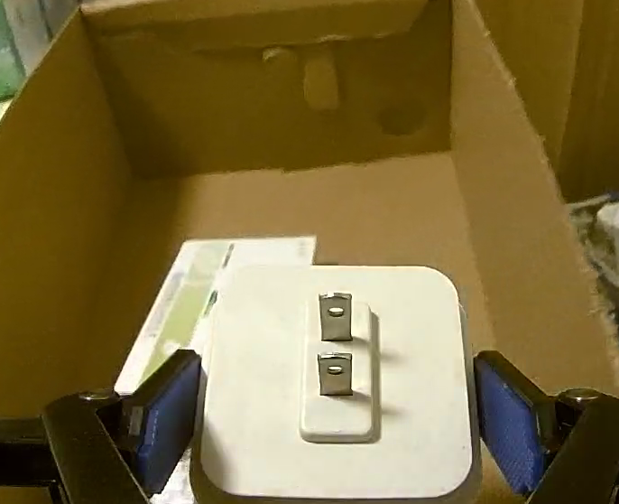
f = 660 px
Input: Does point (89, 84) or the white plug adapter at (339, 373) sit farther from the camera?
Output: point (89, 84)
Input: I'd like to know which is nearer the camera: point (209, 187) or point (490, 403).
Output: point (490, 403)
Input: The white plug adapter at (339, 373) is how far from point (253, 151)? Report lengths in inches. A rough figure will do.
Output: 12
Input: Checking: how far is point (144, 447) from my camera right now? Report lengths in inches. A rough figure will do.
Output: 4
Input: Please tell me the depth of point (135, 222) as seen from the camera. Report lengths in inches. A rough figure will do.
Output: 16
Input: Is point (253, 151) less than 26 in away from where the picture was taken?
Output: Yes.
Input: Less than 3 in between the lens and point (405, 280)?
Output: No.
